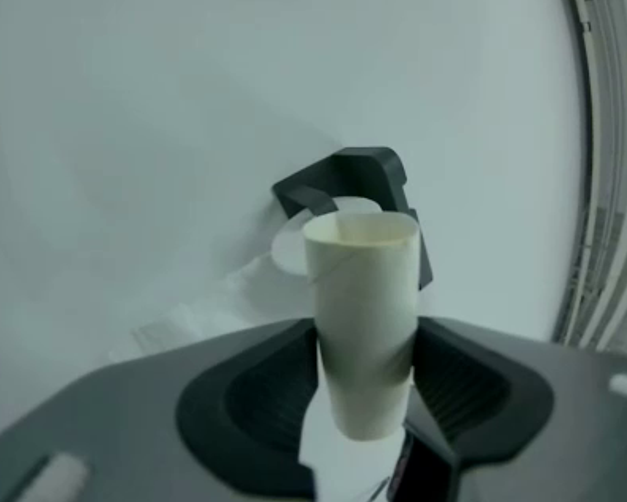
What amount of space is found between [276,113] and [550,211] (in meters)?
0.890

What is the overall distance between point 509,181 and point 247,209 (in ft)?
1.713

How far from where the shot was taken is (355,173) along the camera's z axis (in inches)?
9.23

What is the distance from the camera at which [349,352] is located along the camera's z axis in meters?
0.088

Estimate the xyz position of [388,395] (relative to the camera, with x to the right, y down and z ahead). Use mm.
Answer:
(30, 65, 98)

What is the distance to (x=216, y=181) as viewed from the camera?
0.729ft

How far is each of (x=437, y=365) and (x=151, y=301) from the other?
267 mm

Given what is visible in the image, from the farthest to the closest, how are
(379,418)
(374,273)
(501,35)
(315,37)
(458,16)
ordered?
(501,35) > (458,16) > (315,37) > (379,418) > (374,273)

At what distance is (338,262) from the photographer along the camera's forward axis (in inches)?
2.88

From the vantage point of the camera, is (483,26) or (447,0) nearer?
(447,0)

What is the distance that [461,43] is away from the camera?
9.63 inches

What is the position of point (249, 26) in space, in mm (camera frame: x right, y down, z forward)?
(-74, -211, 171)

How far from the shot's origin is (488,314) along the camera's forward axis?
537 millimetres

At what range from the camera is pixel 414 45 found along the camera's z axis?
226mm

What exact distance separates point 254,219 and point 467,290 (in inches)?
17.78

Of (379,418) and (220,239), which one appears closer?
(379,418)

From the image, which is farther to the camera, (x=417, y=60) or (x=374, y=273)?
(x=417, y=60)

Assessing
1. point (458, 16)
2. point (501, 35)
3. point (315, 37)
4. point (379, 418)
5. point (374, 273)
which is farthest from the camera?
point (501, 35)

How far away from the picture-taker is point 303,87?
21.2 cm

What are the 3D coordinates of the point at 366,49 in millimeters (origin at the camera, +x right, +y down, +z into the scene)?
(54, -234, 213)

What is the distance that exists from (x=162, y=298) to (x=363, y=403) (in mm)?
228

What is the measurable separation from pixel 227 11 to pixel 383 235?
0.255 meters

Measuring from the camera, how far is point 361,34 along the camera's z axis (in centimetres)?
20.3
